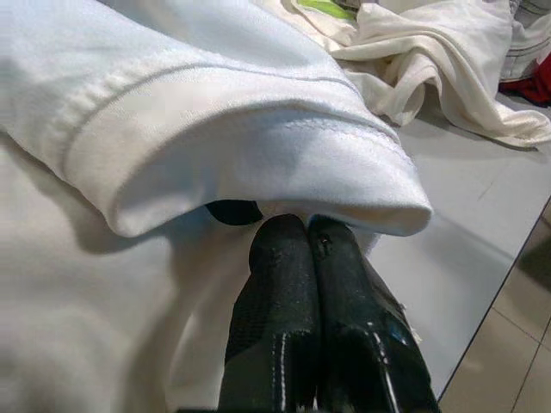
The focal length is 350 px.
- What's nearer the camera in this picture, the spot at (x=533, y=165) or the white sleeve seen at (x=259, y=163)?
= white sleeve seen at (x=259, y=163)
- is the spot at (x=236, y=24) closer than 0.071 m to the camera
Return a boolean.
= False
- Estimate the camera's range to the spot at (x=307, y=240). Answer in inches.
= 3.2
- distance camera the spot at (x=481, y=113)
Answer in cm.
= 31.1
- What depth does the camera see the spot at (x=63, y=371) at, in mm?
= 84
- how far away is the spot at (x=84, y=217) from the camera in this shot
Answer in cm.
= 9.0
